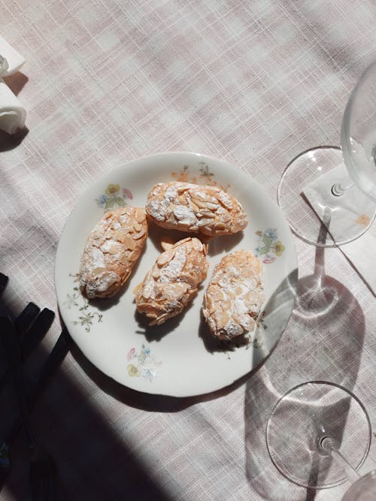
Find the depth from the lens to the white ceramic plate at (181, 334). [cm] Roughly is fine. 59 centimeters
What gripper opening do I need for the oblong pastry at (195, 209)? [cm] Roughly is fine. 4 centimeters
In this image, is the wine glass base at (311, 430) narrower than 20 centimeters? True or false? True
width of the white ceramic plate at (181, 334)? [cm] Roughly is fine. 18 centimeters
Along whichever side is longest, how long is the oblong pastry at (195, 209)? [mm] 74 millimeters
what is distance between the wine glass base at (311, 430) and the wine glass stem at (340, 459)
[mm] 30 millimeters
